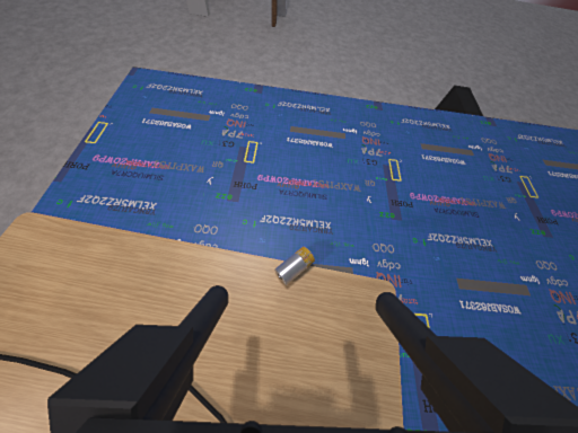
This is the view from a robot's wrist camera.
1. I want to know how far the battery at (295, 265) is from the camera. (in centimeters) Roughly is fine.
26 cm
2. How much extra depth does point (209, 65) have over point (414, 178) in centimeters? Roughly is fine.
130 cm
3. How much distance separates the camera from point (541, 328) in centimeters? Roughly is fine.
28 cm
4. Give an estimate of the distance between the battery at (295, 265) and point (541, 328). (in centimeters) Roughly is fine.
36 cm
